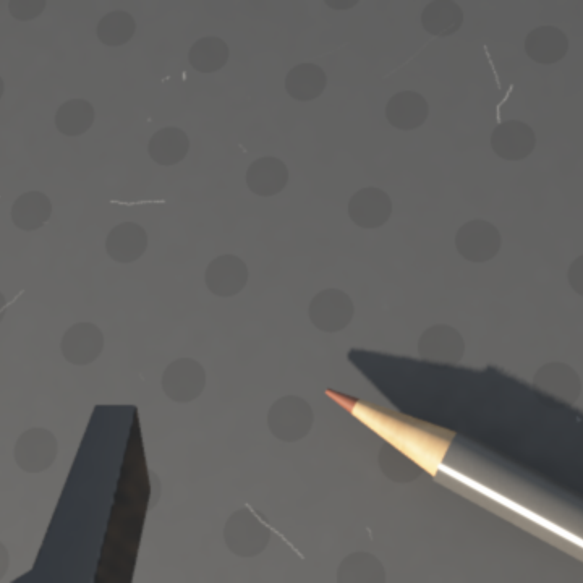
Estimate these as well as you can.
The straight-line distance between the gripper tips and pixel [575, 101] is 179 mm.
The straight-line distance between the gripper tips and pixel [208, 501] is 137 mm.
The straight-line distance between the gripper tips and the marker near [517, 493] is 111 mm.
